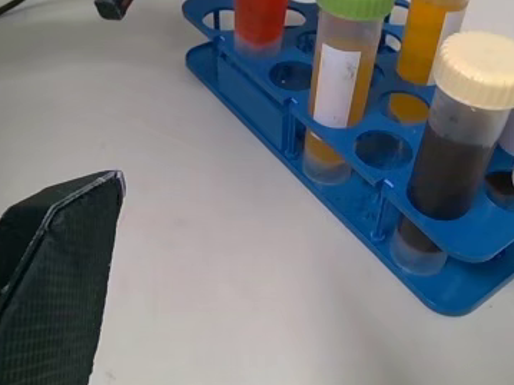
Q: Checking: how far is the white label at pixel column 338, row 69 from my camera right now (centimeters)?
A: about 25.8 centimetres
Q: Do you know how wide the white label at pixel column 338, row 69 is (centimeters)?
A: about 1.7 centimetres
